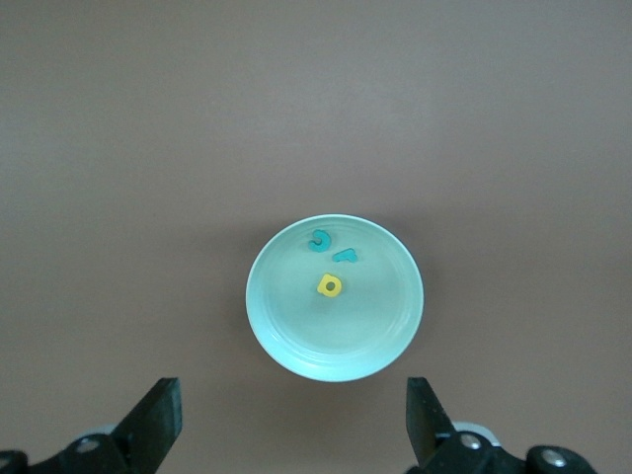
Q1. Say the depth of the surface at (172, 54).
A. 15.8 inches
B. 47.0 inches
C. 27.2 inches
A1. A.

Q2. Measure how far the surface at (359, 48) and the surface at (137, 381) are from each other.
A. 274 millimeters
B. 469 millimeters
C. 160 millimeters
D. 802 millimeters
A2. B.

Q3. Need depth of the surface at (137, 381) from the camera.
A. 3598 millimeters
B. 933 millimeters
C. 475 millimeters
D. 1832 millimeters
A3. C.

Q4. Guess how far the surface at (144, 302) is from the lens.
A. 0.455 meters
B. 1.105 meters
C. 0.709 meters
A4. A.

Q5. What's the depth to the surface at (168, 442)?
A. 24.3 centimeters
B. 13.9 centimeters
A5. B.

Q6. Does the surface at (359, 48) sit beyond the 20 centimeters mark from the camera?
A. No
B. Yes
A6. B.

